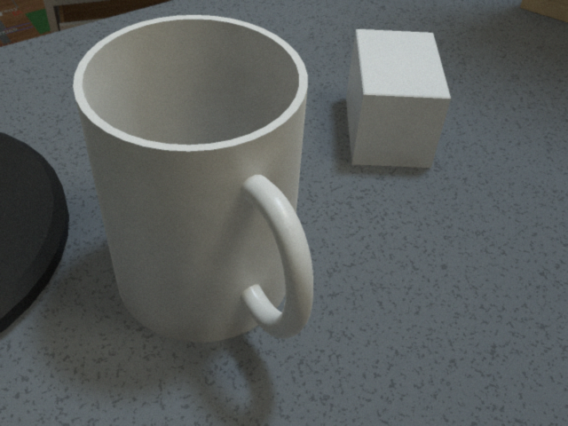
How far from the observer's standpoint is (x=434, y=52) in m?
0.366

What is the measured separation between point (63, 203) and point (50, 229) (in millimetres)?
20

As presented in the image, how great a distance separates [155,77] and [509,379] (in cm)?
19.9

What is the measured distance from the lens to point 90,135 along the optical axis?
224 millimetres

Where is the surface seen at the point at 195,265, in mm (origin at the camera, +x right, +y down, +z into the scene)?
(-34, 20, 249)

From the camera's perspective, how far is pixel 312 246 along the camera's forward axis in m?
0.329

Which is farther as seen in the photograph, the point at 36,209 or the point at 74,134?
the point at 74,134

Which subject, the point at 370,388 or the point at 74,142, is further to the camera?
the point at 74,142

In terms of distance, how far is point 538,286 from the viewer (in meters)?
0.319

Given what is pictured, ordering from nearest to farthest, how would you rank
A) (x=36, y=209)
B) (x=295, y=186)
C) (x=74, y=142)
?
(x=295, y=186)
(x=36, y=209)
(x=74, y=142)

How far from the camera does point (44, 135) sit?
0.378 metres

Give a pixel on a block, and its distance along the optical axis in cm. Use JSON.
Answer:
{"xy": [395, 98], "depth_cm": 33.9}

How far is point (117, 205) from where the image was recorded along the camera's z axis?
23.8 centimetres

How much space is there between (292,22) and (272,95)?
0.223 metres

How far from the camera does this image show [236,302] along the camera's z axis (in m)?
0.272

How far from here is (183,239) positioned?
238 millimetres

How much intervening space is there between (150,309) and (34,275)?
0.057 meters

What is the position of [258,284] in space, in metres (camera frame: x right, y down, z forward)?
(-0.011, 0.030, 0.273)
